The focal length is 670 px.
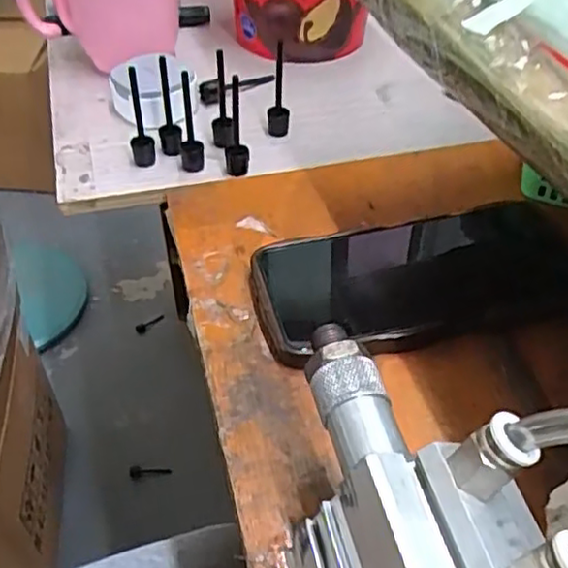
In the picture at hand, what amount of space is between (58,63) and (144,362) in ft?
2.564

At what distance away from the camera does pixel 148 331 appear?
126.6 centimetres

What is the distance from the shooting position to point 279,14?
0.507m

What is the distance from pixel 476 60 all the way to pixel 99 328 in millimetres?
1117

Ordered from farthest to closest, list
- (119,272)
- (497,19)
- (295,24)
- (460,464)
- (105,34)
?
(119,272)
(105,34)
(295,24)
(497,19)
(460,464)

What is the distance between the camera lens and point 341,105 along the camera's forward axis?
19.42 inches

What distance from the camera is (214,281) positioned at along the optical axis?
13.99 inches

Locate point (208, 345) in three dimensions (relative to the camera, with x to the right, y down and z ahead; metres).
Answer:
(-0.036, 0.030, 0.325)

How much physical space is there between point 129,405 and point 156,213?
0.368 metres

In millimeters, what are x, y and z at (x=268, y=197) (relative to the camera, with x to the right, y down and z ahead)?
(-10, -52, 408)

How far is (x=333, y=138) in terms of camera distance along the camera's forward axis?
18.43 inches

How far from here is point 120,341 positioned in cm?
125.3

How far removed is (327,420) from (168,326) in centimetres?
108.7

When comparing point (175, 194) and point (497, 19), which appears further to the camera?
point (175, 194)

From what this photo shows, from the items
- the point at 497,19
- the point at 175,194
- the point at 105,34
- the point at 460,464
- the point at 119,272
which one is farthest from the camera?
the point at 119,272

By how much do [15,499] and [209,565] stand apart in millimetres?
465

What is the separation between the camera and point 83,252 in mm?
1388

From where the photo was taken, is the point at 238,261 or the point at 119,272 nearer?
the point at 238,261

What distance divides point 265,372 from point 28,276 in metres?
1.116

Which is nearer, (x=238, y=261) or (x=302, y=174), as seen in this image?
(x=238, y=261)

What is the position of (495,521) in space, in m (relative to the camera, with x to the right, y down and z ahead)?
(0.052, 0.059, 0.165)

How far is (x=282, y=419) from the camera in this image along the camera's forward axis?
296 mm

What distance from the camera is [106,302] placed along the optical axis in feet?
4.312
